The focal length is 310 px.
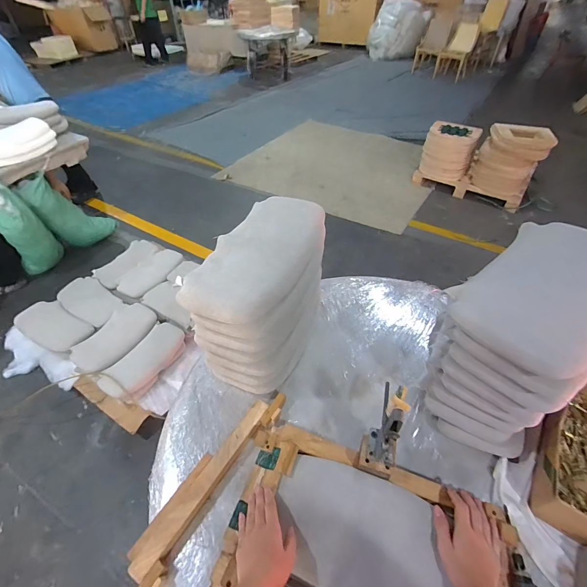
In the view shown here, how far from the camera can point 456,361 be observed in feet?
1.981

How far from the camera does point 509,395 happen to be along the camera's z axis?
553mm

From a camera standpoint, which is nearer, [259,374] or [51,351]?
[259,374]

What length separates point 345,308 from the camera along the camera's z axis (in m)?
1.077

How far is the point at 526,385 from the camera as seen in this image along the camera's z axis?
0.503 metres

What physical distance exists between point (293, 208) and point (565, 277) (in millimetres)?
622

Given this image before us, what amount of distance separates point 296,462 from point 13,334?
201.6 centimetres

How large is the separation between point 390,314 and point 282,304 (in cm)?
50.3

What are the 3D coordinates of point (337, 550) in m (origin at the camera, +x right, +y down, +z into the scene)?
(0.084, 0.485, 0.584)

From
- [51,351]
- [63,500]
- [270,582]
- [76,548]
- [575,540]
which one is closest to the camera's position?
[270,582]

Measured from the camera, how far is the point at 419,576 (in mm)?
552

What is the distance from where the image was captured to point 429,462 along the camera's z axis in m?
0.742

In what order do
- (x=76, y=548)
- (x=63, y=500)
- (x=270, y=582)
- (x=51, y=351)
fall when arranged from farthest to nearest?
(x=51, y=351) > (x=63, y=500) > (x=76, y=548) > (x=270, y=582)

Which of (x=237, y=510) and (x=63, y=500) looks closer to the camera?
(x=237, y=510)

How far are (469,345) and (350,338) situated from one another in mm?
458

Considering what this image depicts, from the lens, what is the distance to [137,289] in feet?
6.500

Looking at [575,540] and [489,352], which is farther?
[575,540]

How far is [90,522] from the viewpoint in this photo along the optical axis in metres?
1.293

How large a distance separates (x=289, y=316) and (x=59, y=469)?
156.8cm

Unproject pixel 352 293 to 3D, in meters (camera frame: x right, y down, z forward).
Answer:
(0.217, 0.001, 1.141)

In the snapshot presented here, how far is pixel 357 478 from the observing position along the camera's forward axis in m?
0.643

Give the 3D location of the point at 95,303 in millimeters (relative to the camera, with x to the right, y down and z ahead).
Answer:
(-1222, 59, 1911)

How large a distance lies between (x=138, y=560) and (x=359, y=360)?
2.225 feet
